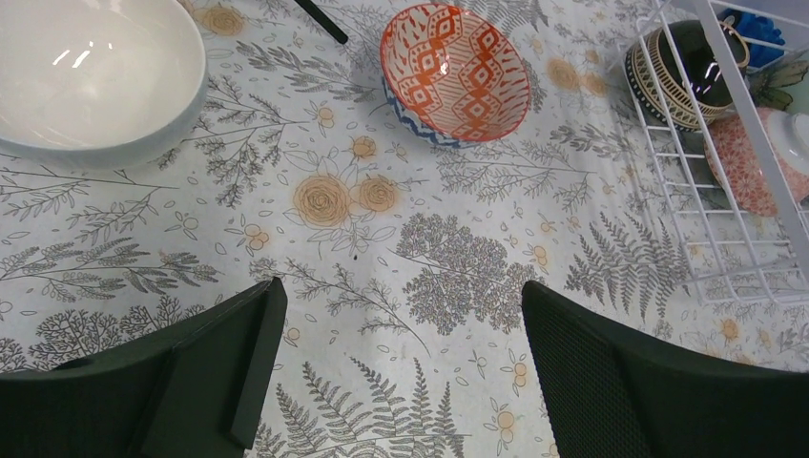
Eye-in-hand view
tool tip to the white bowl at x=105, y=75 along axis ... 15 centimetres
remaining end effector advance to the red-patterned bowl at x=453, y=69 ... 24 centimetres
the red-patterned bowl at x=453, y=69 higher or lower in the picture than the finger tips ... Higher
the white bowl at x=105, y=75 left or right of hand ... Left
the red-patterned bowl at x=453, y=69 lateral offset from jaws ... 4 centimetres right
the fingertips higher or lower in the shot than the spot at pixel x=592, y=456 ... Higher
